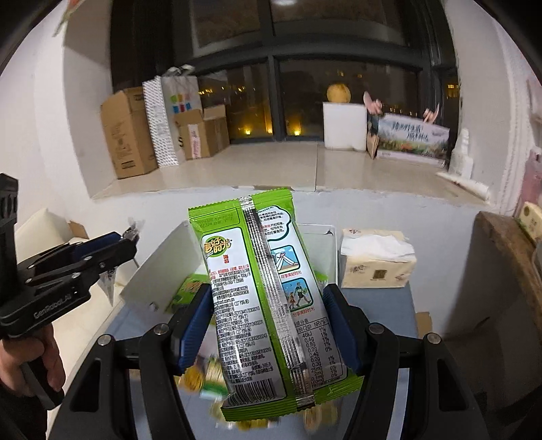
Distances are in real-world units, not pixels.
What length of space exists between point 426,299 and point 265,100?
41.30 inches

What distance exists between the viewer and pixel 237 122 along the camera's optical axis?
3.002ft

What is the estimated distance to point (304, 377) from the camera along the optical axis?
0.082 m

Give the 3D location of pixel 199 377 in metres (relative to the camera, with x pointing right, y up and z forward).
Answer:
(-0.097, -0.204, 0.234)

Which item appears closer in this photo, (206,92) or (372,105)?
(372,105)

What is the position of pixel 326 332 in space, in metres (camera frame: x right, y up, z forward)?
(0.031, -0.051, 0.097)

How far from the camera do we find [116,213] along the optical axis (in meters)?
0.655

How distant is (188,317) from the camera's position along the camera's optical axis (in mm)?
83

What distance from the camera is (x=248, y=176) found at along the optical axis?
53.5 centimetres

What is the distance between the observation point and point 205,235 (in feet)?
0.447

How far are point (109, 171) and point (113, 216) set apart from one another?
0.273 metres

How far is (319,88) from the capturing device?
0.736m

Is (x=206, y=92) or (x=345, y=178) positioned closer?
(x=345, y=178)

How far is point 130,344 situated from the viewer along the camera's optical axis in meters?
0.064

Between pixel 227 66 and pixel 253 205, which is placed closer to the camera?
pixel 253 205

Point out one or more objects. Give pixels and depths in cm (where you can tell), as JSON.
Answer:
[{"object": "grey table", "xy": [389, 308], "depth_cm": 30.9}, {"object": "long green snack bag", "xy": [264, 287], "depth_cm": 11.2}, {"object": "green packet", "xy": [189, 287], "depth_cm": 37.9}, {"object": "wooden shelf", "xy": [508, 257]}, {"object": "tissue pack", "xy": [376, 260], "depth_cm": 31.0}]

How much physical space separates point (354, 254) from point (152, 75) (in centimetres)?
132.0

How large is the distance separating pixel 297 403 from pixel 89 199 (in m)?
1.016
